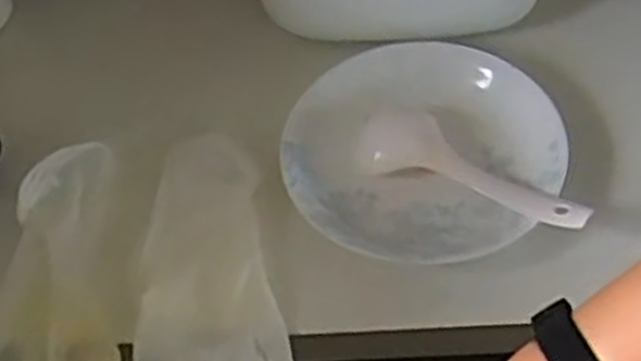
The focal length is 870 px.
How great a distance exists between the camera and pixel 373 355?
0.568 meters

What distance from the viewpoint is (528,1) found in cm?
66.9

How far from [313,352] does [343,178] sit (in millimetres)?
132

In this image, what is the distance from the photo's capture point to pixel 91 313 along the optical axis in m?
0.606

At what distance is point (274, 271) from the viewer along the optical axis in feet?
2.037

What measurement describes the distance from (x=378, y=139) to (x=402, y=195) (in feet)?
0.147

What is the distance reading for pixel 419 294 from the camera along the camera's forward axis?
0.615 m

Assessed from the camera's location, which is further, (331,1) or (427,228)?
(331,1)

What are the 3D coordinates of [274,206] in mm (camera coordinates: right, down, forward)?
(-31, 18, 620)

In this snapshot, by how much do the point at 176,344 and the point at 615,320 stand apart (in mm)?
288

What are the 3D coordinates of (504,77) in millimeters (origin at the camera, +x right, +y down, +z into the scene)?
(142, -79, 653)

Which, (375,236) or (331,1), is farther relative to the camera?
(331,1)

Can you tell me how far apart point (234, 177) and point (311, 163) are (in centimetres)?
5.5

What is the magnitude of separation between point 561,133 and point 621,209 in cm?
7.1

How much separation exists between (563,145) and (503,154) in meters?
0.048

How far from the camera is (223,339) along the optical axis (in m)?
0.570

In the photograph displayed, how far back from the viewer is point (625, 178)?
616 millimetres

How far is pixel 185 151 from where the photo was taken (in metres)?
0.640

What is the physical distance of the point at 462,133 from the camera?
0.646 meters

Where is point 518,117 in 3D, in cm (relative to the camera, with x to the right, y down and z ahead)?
(14.9, -4.7, 63.8)
